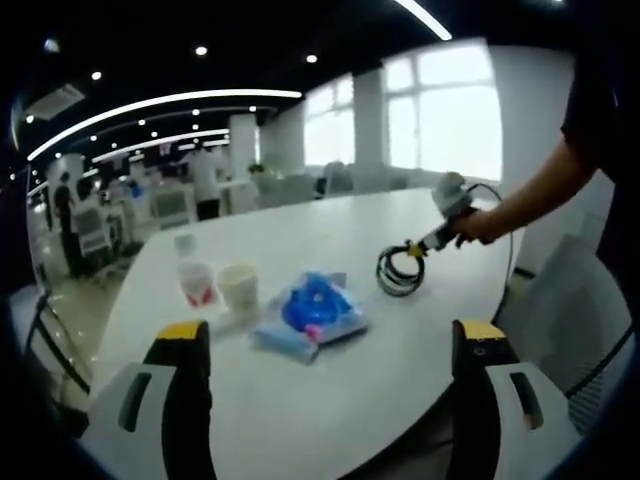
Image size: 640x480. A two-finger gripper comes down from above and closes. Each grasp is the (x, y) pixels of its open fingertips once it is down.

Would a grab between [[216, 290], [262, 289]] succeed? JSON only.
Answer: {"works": true}

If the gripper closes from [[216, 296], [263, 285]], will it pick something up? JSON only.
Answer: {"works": true}

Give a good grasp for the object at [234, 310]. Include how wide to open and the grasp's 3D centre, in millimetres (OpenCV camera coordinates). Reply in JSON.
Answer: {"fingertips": [[217, 292], [262, 282]], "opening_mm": 90, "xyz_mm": [-163, 97, 355]}

